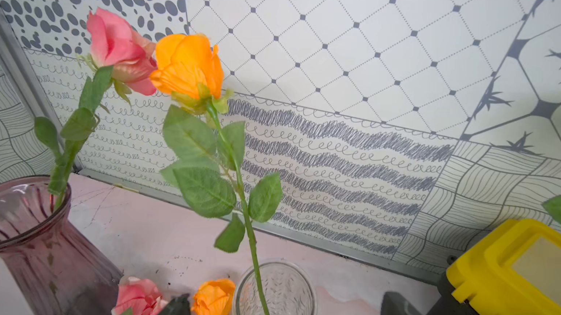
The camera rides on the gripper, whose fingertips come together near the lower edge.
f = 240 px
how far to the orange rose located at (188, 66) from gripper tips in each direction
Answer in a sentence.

The orange rose located at (188, 66) is 8.1 cm left, 6.7 cm up and 15.3 cm forward.

